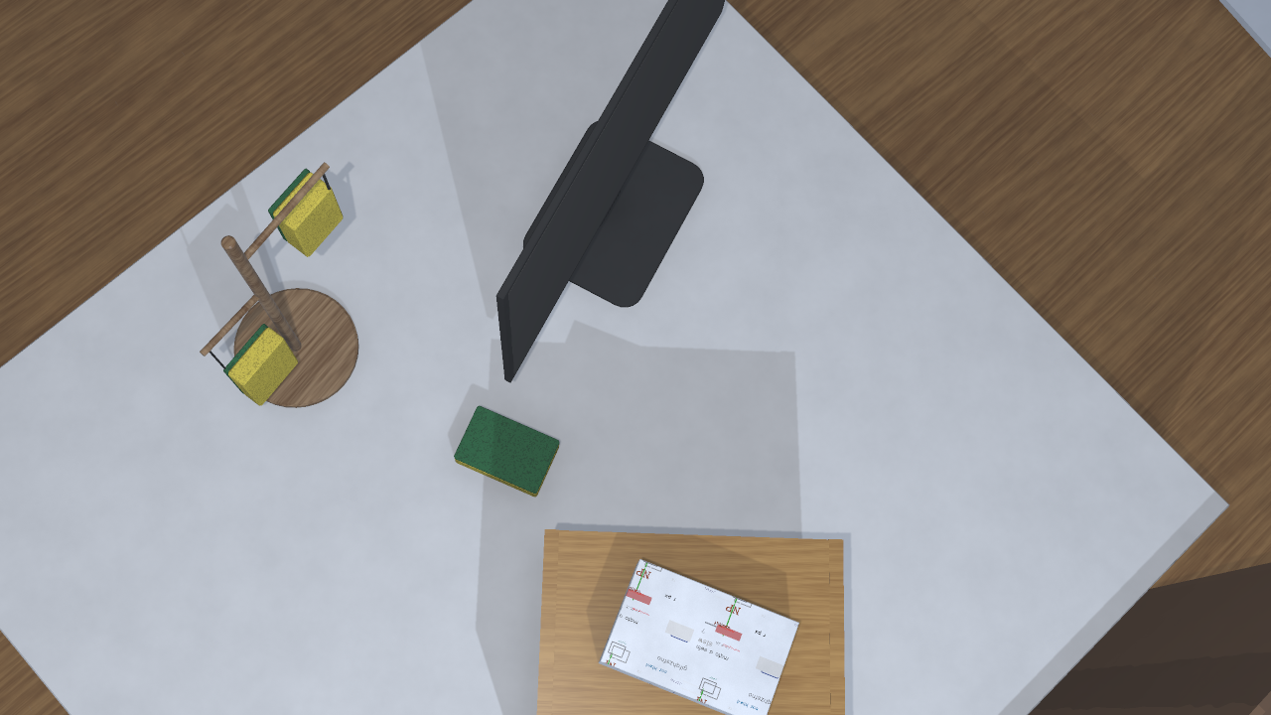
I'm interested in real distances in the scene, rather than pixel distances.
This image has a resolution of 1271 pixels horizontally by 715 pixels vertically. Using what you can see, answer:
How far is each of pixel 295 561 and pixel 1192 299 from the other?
1.750m

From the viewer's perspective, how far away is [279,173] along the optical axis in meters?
1.825

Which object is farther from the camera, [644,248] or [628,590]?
[644,248]

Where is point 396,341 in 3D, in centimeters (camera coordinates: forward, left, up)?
(177.9, 30.1, 2.1)

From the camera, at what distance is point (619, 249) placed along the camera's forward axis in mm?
1818

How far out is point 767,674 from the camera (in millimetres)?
1422

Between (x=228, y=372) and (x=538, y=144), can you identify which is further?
(x=538, y=144)

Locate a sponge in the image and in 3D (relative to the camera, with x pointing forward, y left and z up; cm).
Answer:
(308, 214), at (150.3, 34.8, 15.2)

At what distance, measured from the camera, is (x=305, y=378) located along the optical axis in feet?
5.727

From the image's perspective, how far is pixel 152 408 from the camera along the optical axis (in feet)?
5.702

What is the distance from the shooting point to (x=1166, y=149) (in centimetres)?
269.9

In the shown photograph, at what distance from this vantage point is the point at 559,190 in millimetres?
1379

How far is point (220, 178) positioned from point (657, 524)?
1248 mm

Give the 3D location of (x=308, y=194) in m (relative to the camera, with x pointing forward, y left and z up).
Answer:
(1.507, 0.349, 0.174)

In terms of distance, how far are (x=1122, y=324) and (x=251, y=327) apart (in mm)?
1615

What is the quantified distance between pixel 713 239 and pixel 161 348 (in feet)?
2.331

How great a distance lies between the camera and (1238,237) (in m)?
2.663

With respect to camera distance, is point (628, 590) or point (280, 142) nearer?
point (628, 590)
